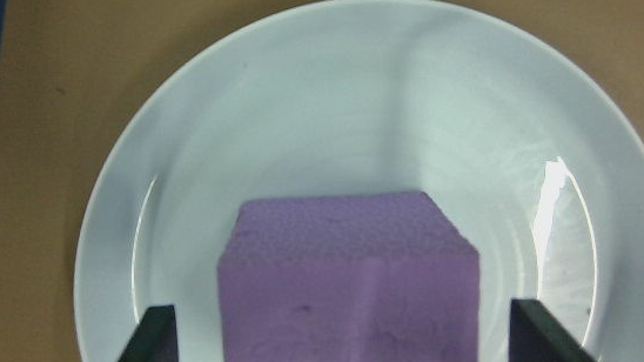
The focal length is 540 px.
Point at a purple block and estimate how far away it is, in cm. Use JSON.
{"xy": [343, 294], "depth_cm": 14.4}
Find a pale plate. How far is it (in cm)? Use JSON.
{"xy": [309, 106], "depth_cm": 19.2}
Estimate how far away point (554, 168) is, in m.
0.195
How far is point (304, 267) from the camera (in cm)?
14.4
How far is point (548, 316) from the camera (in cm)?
13.3
